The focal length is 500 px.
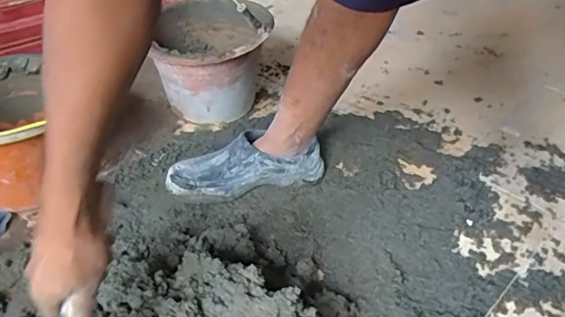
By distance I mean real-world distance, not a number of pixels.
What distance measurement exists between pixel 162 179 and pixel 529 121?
0.76m

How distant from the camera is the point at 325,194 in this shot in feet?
2.95

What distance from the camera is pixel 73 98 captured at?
15.43 inches

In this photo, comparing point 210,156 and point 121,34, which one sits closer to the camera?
point 121,34

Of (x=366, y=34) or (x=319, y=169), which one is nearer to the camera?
(x=366, y=34)

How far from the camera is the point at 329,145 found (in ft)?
3.35

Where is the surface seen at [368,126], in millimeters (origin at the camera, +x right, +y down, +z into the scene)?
(177, -68, 1078)

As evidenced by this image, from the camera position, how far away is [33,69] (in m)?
0.91

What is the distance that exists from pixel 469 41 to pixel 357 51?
0.77 m

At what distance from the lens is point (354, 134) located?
105.7cm

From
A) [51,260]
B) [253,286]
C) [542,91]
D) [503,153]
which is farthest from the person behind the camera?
[542,91]

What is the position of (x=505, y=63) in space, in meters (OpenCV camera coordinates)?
(0.550, -0.239, 1.302)

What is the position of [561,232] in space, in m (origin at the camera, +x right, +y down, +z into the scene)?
(0.440, 0.115, 0.853)

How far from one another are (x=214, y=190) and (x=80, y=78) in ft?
1.58

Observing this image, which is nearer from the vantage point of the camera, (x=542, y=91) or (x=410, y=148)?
(x=410, y=148)

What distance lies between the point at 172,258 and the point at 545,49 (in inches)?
45.91

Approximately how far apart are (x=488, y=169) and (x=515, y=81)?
37.9 cm

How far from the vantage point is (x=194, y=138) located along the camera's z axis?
1.03 metres

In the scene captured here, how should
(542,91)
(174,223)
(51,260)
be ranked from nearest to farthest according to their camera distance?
(51,260) < (174,223) < (542,91)

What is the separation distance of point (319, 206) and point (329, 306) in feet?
0.73

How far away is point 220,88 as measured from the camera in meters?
0.99

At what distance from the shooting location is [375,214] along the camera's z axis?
86.5cm

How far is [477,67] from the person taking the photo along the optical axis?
50.47 inches
